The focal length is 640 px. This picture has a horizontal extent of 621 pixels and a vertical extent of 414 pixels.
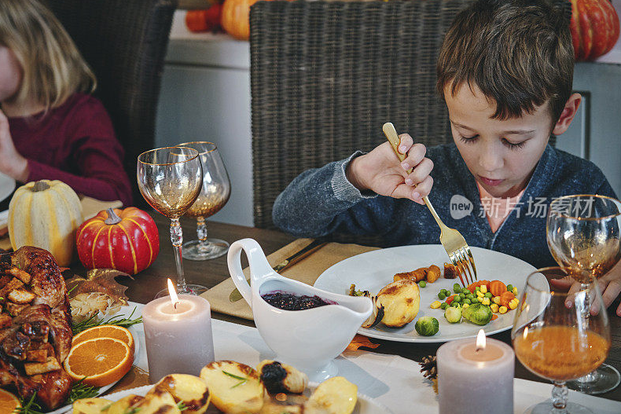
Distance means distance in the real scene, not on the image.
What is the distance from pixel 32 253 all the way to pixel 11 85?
1.36m

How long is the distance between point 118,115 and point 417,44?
1.07m

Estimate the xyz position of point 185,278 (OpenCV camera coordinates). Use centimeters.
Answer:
(-22, 13, 114)

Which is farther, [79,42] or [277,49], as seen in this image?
[79,42]

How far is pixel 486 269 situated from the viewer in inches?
43.0

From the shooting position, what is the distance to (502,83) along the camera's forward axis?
3.73 ft

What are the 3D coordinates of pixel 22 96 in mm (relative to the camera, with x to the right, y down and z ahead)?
(-917, -353, 2024)

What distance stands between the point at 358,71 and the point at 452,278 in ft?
2.26

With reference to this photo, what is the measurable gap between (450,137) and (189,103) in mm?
1519

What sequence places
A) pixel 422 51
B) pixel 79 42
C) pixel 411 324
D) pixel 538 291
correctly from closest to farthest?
pixel 538 291
pixel 411 324
pixel 422 51
pixel 79 42

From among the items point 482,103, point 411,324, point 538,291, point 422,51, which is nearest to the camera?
point 538,291

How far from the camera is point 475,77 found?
116cm

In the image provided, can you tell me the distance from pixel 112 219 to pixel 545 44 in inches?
33.9

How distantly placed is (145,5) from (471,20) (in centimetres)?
113

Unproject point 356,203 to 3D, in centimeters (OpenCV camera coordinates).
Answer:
(10, -1, 141)

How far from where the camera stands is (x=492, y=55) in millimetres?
1159

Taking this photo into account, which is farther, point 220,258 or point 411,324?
point 220,258

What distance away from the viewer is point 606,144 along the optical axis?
6.68 ft

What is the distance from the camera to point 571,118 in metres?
1.28

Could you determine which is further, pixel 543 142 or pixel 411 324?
pixel 543 142

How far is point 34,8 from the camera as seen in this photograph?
78.3 inches

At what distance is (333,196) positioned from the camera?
4.32 ft

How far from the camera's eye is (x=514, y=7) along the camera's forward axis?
121 centimetres
